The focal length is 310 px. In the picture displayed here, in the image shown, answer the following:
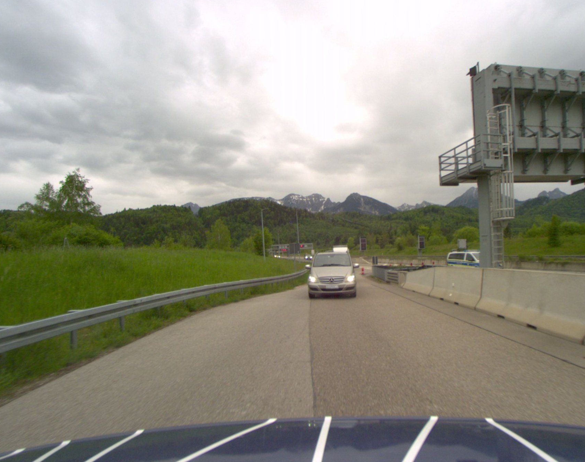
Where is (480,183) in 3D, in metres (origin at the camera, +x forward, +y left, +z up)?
(12.43, -7.86, 1.96)

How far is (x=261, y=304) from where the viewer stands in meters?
11.7

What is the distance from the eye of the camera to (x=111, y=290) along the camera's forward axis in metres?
10.9

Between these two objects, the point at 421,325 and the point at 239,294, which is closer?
the point at 421,325

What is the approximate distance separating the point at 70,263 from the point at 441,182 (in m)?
15.4

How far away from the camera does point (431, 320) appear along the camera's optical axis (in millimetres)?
7610

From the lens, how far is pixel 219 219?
71089 mm

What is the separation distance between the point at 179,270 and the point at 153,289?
4338 millimetres

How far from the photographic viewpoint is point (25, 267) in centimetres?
1026

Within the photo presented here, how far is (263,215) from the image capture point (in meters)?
34.8

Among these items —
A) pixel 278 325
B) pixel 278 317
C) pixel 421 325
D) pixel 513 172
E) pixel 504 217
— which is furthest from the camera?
pixel 513 172

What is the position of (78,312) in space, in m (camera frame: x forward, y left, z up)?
(8.65, 5.43, -2.15)

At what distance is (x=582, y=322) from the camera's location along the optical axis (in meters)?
4.63

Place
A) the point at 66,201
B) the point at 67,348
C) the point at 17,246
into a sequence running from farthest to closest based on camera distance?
the point at 66,201, the point at 17,246, the point at 67,348

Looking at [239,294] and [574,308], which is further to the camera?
[239,294]

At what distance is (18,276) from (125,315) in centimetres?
378

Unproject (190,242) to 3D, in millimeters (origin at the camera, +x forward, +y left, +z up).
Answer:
(46768, 14086, -1832)

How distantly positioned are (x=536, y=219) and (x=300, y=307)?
81095 mm

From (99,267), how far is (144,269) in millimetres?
2240

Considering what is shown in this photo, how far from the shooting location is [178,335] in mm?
7343

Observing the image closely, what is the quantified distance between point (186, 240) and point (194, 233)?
1547mm

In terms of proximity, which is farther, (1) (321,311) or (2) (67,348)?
(1) (321,311)

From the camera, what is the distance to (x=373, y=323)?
7.46 metres
